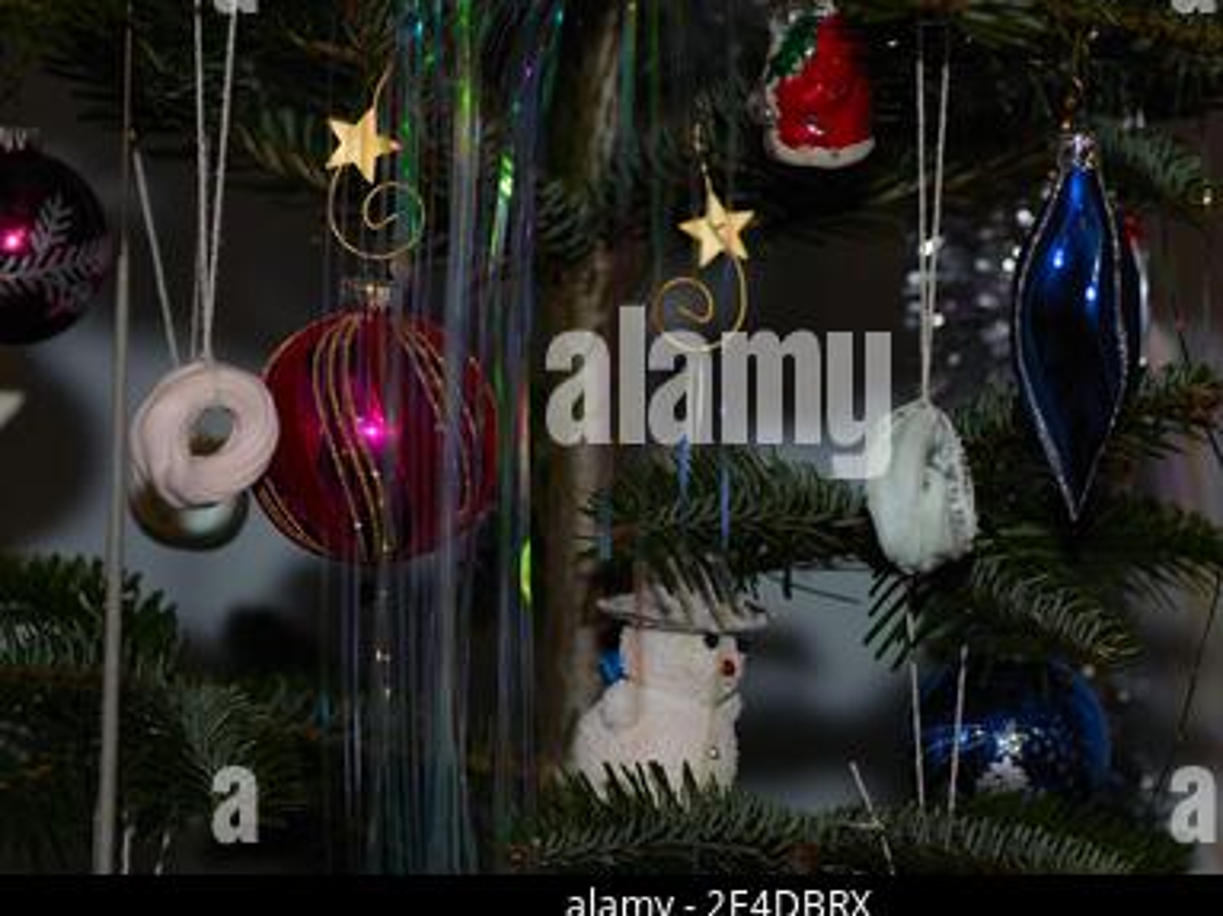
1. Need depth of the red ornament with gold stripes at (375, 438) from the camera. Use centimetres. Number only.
116.5
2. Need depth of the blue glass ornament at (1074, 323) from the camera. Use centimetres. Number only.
116.4
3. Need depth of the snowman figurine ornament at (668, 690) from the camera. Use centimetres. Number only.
121.7
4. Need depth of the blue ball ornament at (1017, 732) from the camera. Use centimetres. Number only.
126.9
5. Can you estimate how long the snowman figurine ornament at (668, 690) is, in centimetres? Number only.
6.5
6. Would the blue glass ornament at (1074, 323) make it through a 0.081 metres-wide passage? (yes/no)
Yes.
